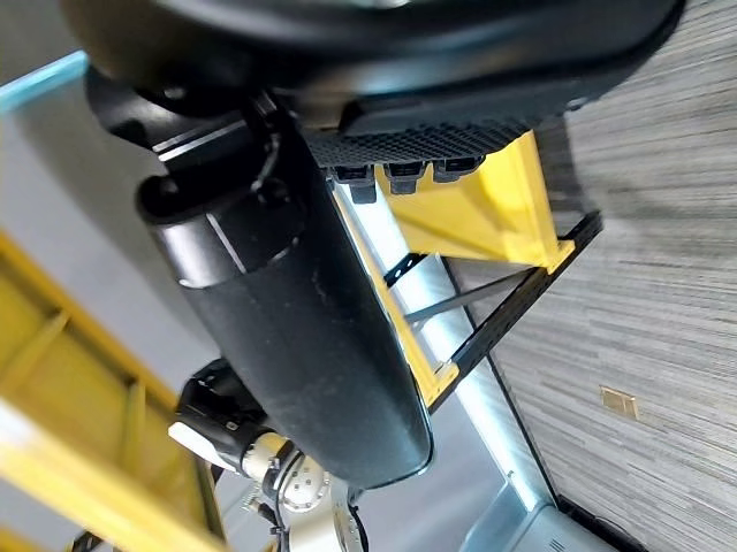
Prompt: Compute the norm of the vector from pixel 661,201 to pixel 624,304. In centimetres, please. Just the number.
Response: 30.8

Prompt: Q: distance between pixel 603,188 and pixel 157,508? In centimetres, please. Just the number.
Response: 98.2

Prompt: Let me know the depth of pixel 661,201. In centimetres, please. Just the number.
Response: 69.2

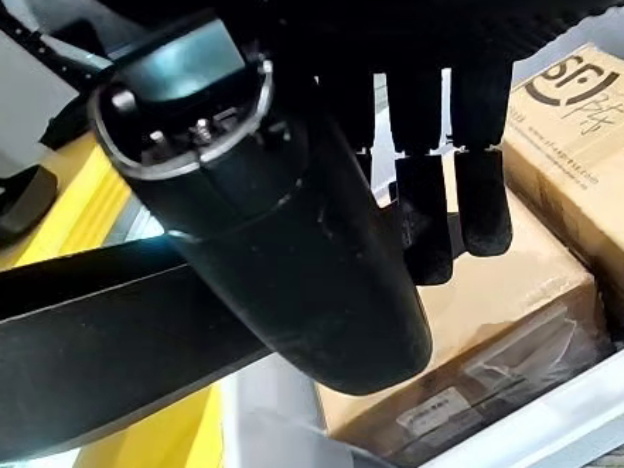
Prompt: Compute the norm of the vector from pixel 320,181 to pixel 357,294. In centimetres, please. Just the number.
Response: 2.6

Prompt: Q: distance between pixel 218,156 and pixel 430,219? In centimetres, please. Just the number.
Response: 7.8

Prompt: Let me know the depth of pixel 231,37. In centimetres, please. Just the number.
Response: 5.7

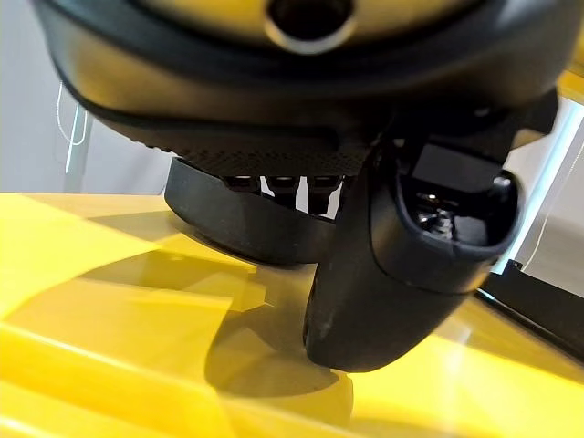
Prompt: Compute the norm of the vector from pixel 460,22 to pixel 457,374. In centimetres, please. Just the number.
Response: 14.8

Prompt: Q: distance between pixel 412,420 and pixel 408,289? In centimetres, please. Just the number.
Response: 6.8

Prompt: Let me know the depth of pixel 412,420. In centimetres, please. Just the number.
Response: 10.0

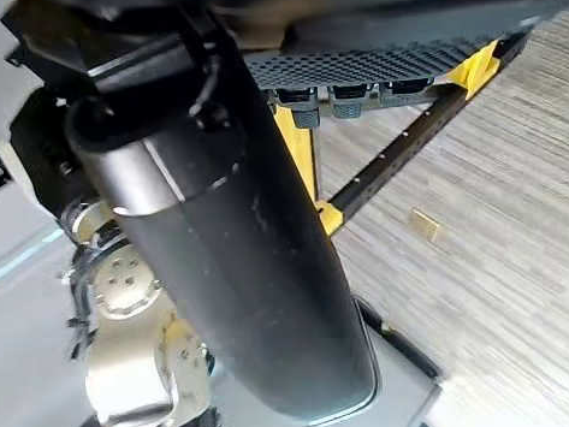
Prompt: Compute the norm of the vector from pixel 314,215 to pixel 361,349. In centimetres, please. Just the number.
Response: 4.5

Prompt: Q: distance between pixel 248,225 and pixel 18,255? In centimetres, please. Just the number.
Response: 129.3

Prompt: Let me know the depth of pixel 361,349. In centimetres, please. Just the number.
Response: 10.1

